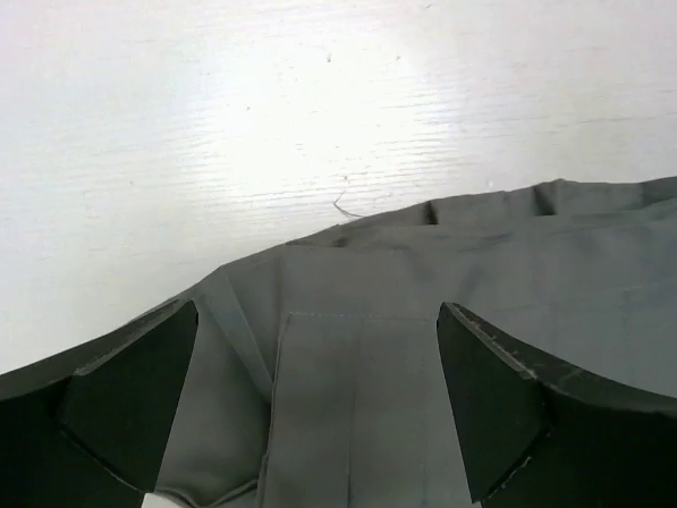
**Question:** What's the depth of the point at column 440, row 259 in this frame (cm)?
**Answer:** It's 26.4 centimetres away.

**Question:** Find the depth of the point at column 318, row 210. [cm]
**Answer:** Close to 27.4 centimetres.

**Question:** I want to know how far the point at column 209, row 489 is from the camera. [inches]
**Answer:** I'd estimate 10.4 inches.

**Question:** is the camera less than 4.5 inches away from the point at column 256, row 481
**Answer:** no

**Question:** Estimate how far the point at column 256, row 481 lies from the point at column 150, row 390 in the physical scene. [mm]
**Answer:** Somewhere around 181 millimetres.

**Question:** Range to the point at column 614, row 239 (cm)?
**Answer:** Somewhere near 26.7 centimetres.

